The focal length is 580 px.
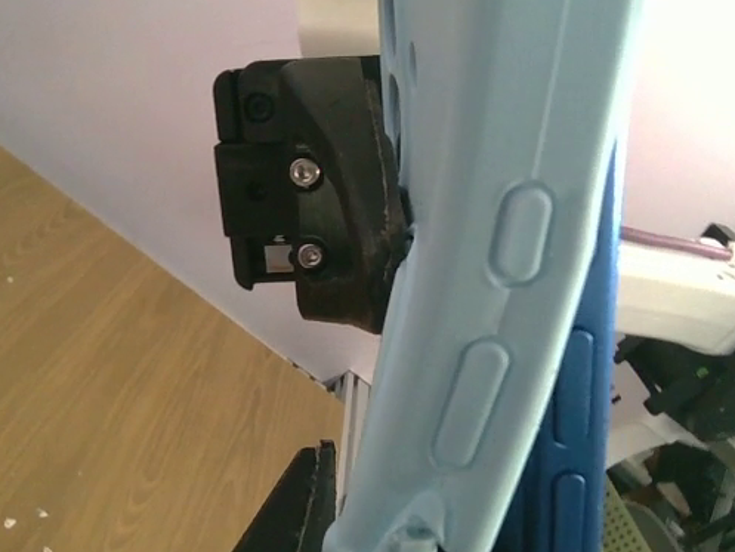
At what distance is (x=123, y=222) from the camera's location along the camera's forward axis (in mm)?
726

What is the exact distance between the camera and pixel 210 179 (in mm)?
699

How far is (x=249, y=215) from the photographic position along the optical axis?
16.8 cm

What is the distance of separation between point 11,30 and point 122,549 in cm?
55.4

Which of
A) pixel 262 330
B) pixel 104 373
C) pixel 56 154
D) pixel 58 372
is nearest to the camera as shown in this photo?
pixel 58 372

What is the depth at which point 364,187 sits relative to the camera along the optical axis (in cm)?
9.4

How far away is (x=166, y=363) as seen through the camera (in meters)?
0.58

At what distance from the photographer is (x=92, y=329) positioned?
54.5 centimetres

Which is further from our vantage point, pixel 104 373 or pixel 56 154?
pixel 56 154

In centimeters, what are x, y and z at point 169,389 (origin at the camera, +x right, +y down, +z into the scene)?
(-19.4, 11.2, 56.5)

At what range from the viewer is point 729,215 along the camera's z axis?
2.315 feet

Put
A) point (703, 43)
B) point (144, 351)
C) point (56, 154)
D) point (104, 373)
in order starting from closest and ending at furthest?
point (104, 373)
point (144, 351)
point (703, 43)
point (56, 154)

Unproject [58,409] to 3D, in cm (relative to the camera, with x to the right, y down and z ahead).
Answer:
(-25.0, 10.8, 46.3)

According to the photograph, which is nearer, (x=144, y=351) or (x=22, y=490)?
(x=22, y=490)

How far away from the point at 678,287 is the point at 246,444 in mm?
432

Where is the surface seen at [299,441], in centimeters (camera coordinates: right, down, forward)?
(-7.7, 18.7, 65.5)

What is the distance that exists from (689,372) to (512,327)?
1.332 feet

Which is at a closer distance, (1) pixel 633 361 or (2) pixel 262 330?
(1) pixel 633 361

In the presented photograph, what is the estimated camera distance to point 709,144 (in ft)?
2.18

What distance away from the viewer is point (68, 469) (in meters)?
0.44

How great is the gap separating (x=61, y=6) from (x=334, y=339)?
0.51 meters

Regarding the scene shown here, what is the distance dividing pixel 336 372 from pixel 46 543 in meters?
0.48

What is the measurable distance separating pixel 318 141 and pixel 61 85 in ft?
2.18
